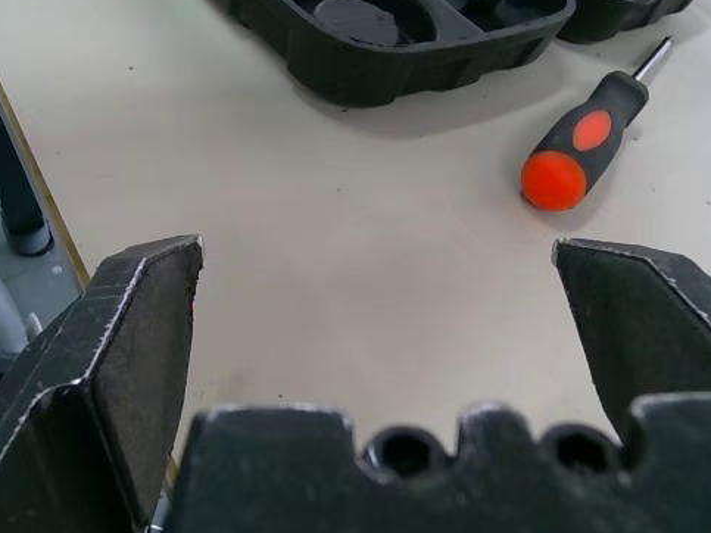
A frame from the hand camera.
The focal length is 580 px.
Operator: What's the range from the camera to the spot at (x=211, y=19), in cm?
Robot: 21.5 centimeters
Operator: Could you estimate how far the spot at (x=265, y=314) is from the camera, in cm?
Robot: 14.7 centimeters
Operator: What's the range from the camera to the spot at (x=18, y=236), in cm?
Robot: 84.9 centimeters
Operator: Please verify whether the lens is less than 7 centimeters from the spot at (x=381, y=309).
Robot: no
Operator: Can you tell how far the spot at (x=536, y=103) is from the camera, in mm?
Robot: 240 millimeters
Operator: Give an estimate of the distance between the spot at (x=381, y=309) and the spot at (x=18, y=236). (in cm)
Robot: 86.2 centimeters
